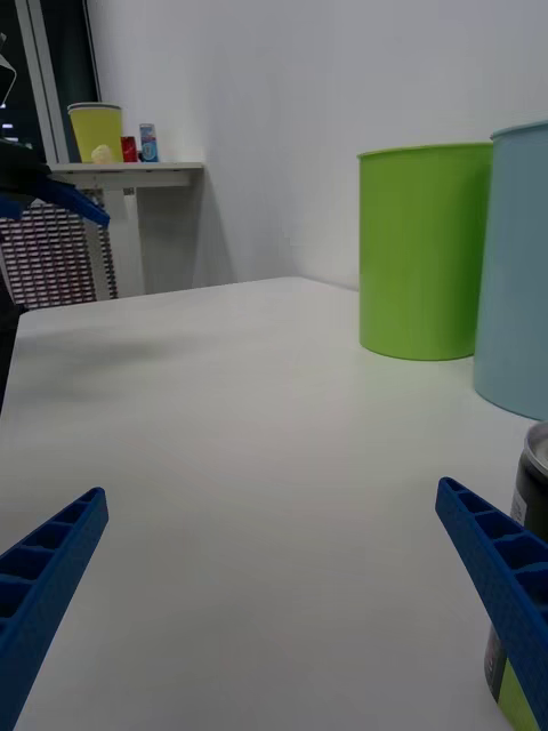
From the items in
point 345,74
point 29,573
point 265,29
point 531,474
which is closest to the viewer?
point 29,573

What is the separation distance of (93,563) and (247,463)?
0.407ft

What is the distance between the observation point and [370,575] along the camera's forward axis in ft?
0.74

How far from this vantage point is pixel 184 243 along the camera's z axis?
1834 millimetres

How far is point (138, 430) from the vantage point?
1.269ft

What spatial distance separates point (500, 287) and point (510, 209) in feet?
0.20

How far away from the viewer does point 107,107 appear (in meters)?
1.64

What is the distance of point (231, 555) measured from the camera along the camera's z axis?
243 millimetres

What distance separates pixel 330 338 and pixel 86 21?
11.402 feet

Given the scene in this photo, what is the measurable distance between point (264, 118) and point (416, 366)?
0.85 m

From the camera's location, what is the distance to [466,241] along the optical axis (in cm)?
45.6

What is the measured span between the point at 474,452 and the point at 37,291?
2991 millimetres

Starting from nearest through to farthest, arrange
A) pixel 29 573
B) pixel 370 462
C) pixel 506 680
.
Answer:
pixel 29 573 < pixel 506 680 < pixel 370 462

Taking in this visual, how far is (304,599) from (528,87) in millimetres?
619

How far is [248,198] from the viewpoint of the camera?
1.24 meters

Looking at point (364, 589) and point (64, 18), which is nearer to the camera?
point (364, 589)

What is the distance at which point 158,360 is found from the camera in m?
0.56

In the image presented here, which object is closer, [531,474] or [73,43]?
[531,474]

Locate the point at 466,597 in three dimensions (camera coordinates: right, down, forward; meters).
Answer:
(0.093, 0.108, 0.210)

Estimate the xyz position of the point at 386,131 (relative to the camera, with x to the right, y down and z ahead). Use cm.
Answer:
(19.5, -39.5, 74.1)

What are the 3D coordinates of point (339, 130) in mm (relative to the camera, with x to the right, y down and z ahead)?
(133, -450, 842)

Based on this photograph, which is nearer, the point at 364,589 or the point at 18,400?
the point at 364,589

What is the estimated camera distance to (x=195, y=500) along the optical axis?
0.29 metres
